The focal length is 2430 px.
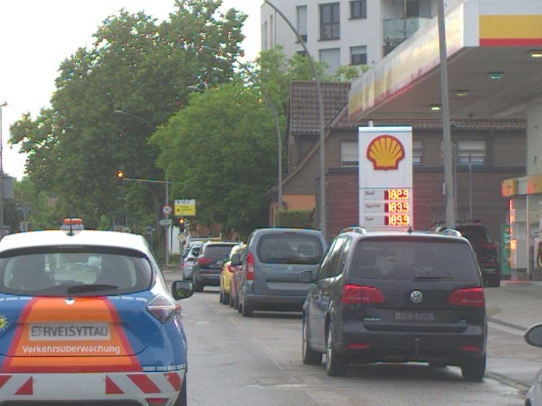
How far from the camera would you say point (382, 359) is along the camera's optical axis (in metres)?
26.7

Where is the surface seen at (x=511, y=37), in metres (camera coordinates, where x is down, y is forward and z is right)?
(-3.14, 46.73, 4.58)

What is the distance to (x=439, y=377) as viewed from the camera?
26.7 meters

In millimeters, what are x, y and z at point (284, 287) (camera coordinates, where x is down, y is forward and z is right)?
(1637, 47784, 264)

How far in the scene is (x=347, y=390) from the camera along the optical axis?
24273 millimetres

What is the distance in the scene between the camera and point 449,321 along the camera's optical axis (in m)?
26.2

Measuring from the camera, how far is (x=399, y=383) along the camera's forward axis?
25590 mm

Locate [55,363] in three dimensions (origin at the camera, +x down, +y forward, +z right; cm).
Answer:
(111, 1675, -149)

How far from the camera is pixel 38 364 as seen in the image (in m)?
16.8

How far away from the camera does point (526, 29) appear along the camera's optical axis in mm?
46761

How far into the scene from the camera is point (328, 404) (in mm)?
21941

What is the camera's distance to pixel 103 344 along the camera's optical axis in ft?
55.2
